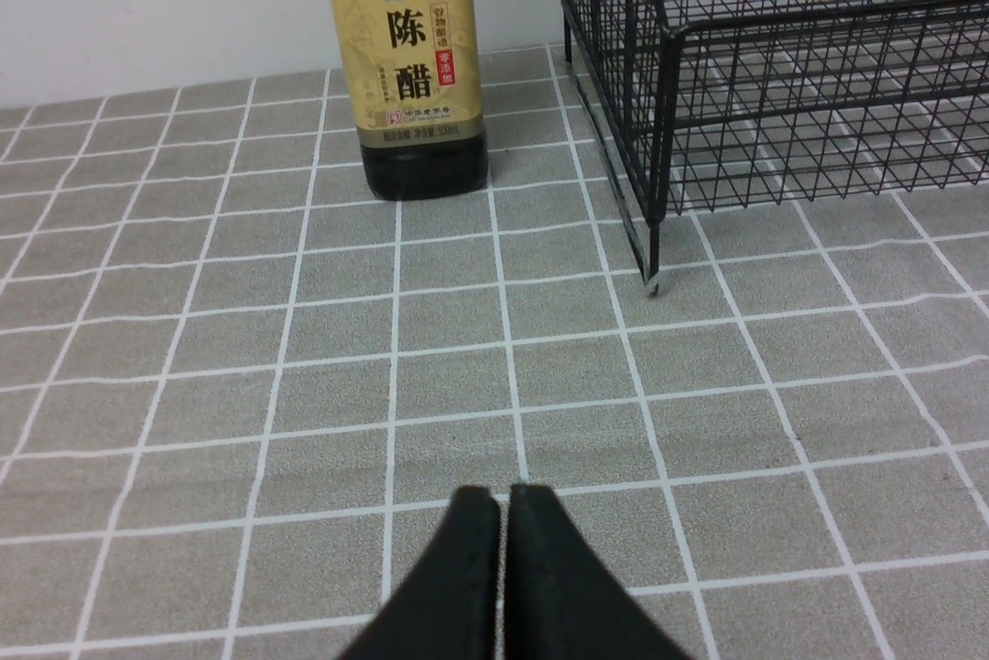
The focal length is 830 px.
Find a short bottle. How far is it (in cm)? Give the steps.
Pixel: (405, 38)
Opposite edges: (352, 102), (480, 89)
Apparent span = √((480 - 352)² + (102 - 89)²) = 129 px
Physical span ≈ 6.1 cm
Depth = focal length × physical span / apparent span = 830 × 6.1 / 129 = 39.2 cm
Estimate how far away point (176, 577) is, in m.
0.27
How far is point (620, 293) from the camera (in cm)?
37.0
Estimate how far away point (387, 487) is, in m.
0.30
